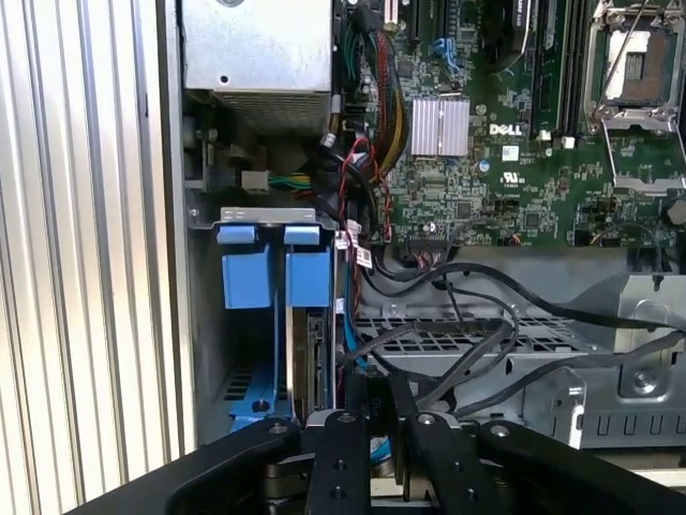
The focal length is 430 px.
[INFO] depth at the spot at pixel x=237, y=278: 20.3 cm
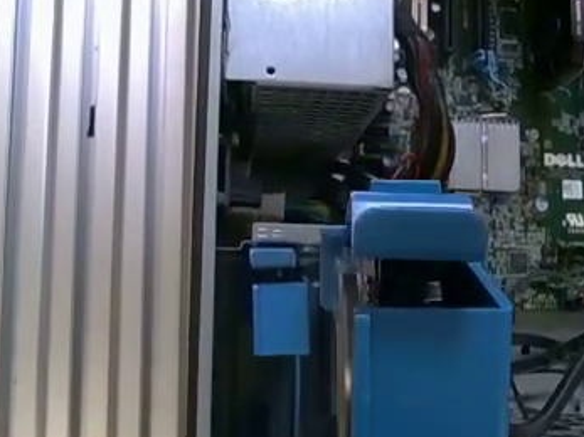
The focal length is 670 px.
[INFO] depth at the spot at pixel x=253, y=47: 24.5 cm
